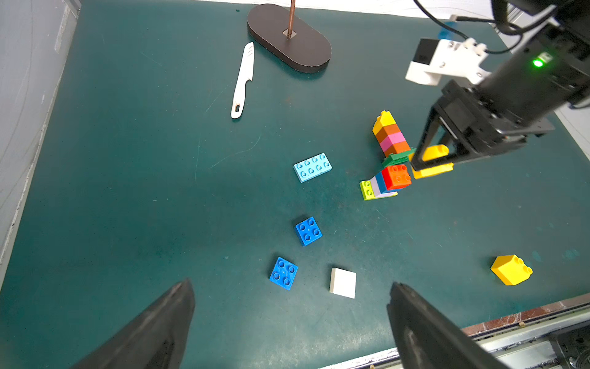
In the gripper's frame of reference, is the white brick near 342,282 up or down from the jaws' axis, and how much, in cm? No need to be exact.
down 17

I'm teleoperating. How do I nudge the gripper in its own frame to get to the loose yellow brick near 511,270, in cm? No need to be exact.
right 35, down 18, forward 17

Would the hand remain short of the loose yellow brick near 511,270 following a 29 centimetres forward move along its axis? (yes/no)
No.

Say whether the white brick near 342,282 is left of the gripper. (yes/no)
No.

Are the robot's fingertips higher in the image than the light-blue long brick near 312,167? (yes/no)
No.

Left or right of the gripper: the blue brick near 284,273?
left

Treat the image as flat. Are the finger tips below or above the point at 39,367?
Above.

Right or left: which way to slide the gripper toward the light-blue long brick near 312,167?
right

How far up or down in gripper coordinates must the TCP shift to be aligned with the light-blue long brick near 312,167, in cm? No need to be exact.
down 6

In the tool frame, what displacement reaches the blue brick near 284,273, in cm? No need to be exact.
left 1, down 16, forward 14

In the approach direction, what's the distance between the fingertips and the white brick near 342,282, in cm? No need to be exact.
14

